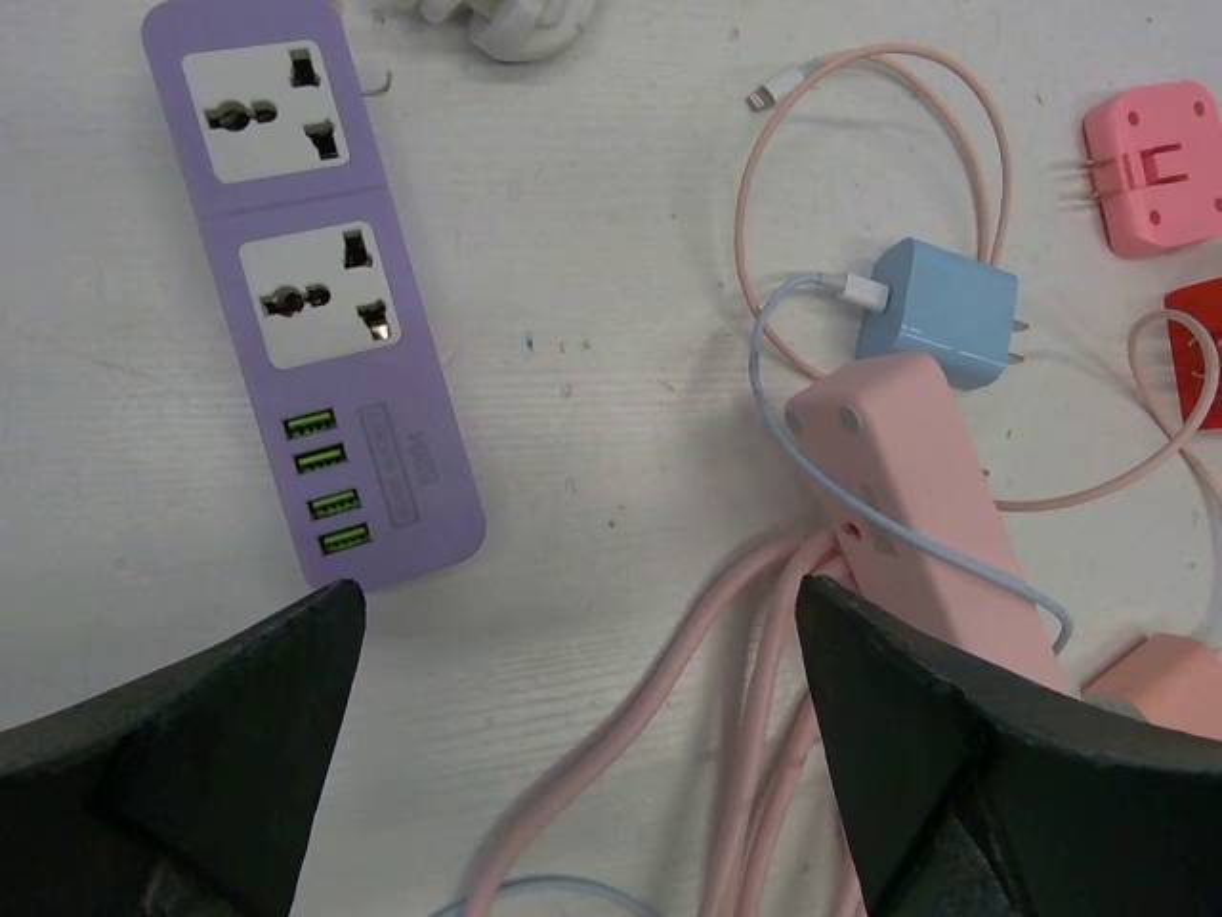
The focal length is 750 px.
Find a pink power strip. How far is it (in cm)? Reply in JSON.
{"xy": [881, 425], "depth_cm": 19.2}
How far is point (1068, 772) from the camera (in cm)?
6.1
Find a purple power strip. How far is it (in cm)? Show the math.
Pixel: (379, 396)
Edges: (225, 309), (408, 254)
Size in pixels = √((408 − 225)² + (309 − 254)²) = 191 px
Physical size ≈ 4.8 cm
Distance = focal length × physical size / size in pixels = 750 × 4.8 / 191 = 18.8 cm
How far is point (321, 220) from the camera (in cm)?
19.4
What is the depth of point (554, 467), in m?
0.237
